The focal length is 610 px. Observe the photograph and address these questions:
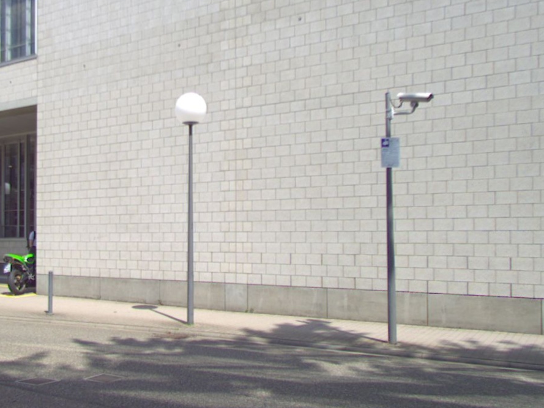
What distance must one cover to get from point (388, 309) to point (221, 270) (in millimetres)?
3259

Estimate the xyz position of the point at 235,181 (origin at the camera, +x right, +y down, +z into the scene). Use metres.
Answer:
(-0.76, -0.43, 12.20)

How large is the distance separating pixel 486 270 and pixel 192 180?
15.9 ft

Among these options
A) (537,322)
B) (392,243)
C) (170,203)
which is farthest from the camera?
(170,203)

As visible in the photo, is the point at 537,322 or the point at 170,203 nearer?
the point at 537,322

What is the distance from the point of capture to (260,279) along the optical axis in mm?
11918

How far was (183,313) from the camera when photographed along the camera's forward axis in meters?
11.0

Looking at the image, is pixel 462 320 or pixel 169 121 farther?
pixel 169 121

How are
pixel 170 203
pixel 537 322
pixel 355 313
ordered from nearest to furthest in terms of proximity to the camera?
pixel 537 322 < pixel 355 313 < pixel 170 203

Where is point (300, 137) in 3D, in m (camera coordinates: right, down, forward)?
(0.49, -1.20, 11.69)

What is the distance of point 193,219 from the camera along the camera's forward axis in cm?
1258

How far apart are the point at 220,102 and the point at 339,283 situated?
419 cm

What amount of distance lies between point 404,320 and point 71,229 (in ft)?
25.5

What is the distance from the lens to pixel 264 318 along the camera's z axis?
1052 centimetres

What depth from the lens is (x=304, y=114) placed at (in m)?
11.7

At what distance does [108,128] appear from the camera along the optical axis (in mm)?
13622

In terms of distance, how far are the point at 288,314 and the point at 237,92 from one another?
14.1ft

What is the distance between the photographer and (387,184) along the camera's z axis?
11.0 metres

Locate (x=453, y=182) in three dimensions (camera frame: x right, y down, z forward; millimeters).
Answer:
(2839, -326, 10612)

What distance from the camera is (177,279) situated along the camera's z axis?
1268 centimetres

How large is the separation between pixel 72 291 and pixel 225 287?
4.17 meters

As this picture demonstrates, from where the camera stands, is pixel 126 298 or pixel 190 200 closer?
pixel 190 200

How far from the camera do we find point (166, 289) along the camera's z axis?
41.8 ft
